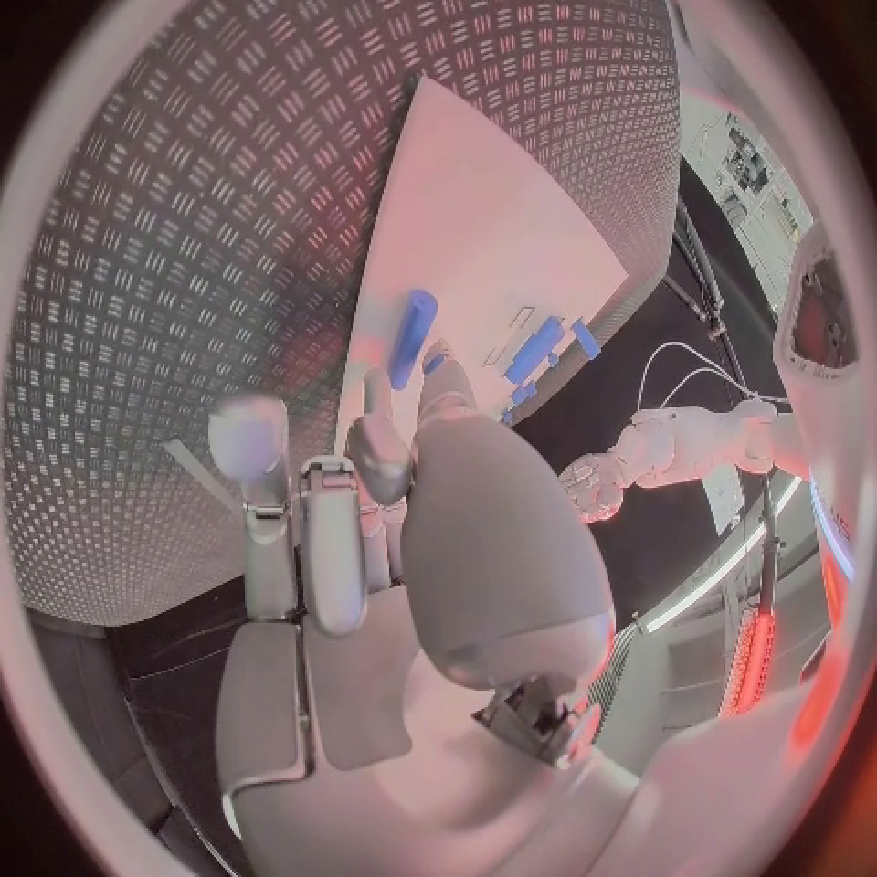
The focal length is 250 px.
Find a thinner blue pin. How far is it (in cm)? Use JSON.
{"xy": [421, 309], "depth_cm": 10.4}
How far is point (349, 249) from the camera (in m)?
0.08
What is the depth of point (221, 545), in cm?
19.5
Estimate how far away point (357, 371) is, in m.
0.13
